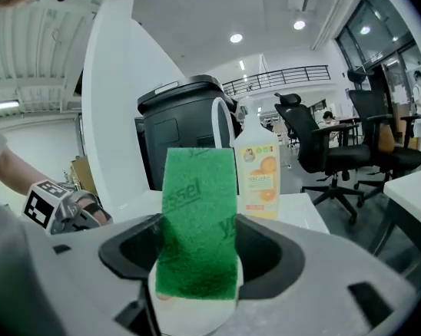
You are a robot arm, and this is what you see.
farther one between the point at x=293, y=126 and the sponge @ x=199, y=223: point at x=293, y=126
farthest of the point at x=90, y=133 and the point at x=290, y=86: point at x=290, y=86
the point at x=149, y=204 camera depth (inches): 18.5
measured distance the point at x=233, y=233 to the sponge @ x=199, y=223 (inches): 1.2
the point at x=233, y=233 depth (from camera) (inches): 3.7
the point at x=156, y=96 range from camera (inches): 19.2
